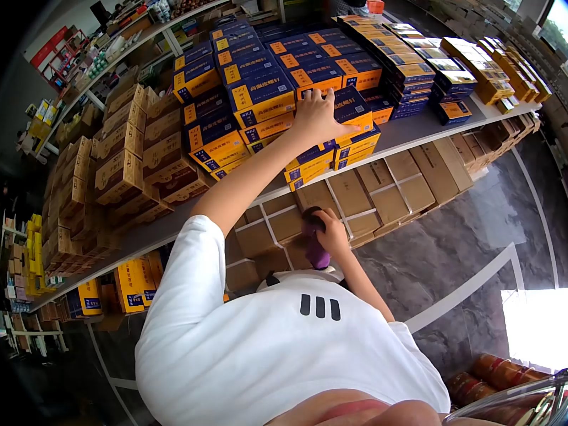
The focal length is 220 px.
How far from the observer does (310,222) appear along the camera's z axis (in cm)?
55.7

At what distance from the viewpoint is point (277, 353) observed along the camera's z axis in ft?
0.663

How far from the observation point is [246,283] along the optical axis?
881mm

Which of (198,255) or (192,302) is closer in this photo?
(192,302)

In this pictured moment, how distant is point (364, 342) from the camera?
234mm

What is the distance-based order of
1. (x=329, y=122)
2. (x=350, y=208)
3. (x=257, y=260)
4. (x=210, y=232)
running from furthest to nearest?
1. (x=257, y=260)
2. (x=350, y=208)
3. (x=329, y=122)
4. (x=210, y=232)

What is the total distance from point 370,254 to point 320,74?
1405 millimetres

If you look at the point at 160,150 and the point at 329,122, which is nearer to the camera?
the point at 329,122

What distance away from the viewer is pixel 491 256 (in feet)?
4.397

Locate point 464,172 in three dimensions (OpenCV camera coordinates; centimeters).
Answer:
(88.6, -20.6, 79.4)

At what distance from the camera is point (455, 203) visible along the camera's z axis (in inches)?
60.89

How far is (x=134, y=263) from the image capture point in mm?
1177

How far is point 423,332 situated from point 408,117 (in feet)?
5.418

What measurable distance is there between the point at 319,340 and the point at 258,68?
0.524m

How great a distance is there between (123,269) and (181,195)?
935 millimetres

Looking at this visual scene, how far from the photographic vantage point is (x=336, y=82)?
49.0 centimetres

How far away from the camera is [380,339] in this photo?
241 millimetres

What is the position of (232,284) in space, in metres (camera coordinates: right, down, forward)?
(-0.218, 0.292, 0.851)

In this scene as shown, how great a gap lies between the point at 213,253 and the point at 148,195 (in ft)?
1.087

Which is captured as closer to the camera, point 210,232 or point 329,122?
point 210,232

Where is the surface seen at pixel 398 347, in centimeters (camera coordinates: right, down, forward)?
(15.5, 19.2, 23.2)

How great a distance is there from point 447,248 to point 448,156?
1.054 metres

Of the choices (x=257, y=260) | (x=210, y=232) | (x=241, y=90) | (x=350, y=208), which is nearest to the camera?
(x=210, y=232)
